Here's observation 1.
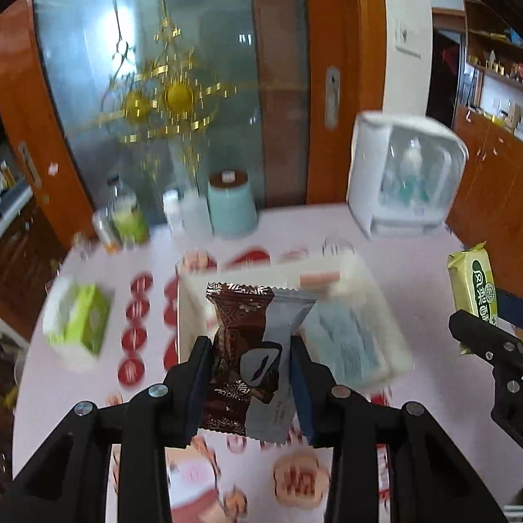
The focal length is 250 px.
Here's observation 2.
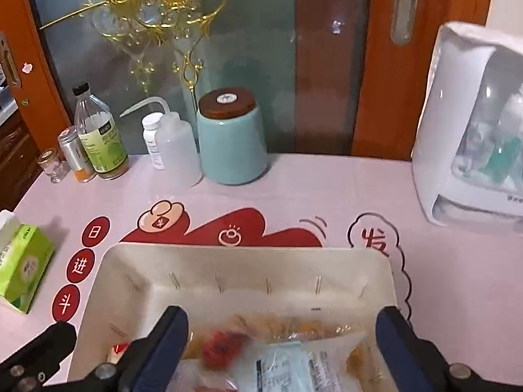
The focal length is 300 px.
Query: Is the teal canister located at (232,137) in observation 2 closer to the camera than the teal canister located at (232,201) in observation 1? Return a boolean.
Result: true
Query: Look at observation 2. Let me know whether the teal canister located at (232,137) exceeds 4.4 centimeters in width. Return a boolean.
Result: true
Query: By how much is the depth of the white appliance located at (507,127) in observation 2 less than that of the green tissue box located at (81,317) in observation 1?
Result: 9.9 centimeters
